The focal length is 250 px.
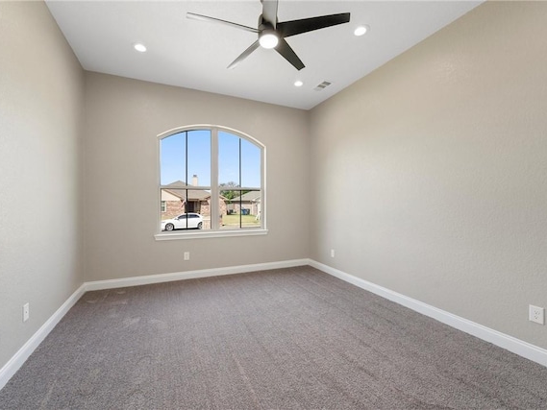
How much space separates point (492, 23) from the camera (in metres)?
2.12

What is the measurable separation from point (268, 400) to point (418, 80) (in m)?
3.30

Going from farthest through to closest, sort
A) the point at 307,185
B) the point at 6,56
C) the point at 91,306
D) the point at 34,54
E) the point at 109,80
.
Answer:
the point at 307,185, the point at 109,80, the point at 91,306, the point at 34,54, the point at 6,56

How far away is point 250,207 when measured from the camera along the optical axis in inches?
174

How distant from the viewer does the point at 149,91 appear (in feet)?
11.8

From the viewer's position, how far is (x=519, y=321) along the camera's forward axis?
1981 millimetres

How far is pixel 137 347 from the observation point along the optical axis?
2042 millimetres

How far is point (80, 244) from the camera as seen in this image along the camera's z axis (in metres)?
3.13

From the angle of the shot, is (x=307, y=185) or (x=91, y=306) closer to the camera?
(x=91, y=306)

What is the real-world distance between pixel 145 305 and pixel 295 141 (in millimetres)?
3520

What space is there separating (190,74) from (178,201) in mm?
1863

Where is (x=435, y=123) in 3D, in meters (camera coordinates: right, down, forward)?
(1.70, -0.86, 2.58)

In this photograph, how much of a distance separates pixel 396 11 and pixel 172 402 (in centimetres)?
354

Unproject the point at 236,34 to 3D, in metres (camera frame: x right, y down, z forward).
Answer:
(-0.39, -1.78, 2.55)

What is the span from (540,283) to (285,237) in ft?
10.6

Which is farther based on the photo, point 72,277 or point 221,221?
point 221,221

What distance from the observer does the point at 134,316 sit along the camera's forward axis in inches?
102

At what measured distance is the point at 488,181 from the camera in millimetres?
2167

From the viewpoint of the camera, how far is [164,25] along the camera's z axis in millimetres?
2438

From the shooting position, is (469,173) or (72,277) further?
(72,277)

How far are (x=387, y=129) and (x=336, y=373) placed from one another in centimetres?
275

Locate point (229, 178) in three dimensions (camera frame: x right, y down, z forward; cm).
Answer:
(-77, -47, 425)

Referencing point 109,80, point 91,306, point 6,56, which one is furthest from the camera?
point 109,80
